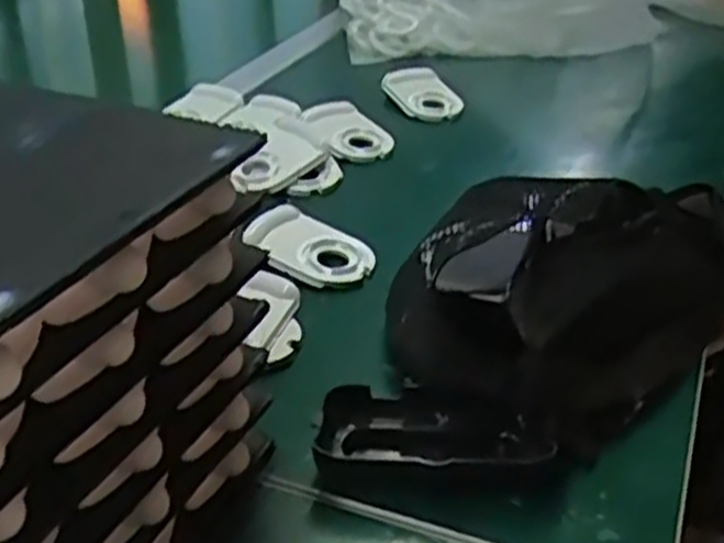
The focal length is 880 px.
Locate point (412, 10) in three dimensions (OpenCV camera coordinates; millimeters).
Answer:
(61, -314, 1057)

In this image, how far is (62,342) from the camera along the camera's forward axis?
28.4cm

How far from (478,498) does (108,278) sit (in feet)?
0.646

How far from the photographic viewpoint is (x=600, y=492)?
409 mm

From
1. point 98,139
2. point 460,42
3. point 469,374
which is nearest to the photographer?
point 98,139

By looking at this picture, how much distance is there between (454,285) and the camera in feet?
1.561

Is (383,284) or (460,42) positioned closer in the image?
(383,284)

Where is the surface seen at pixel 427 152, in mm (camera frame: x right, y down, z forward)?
(59, -106, 780)

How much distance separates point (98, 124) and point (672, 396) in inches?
12.56

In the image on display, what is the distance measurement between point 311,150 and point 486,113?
489 mm

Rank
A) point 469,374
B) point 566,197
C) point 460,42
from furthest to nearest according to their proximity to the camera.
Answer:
point 460,42
point 566,197
point 469,374

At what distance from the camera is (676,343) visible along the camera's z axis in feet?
1.609

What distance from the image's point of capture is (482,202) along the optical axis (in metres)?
0.591

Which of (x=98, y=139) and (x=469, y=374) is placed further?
(x=469, y=374)

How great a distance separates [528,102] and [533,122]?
0.087ft

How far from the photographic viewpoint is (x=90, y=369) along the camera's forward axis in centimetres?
30.1

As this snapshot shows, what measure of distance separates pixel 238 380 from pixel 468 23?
2.689 feet

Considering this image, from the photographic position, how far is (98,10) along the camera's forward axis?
150.0 centimetres

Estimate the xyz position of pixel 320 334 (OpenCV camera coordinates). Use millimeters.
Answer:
(-25, 38, 527)

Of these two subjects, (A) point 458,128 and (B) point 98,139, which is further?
(A) point 458,128

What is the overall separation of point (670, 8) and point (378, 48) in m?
0.657

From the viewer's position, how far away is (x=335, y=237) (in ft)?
1.972

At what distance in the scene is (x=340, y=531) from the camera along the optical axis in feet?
1.306
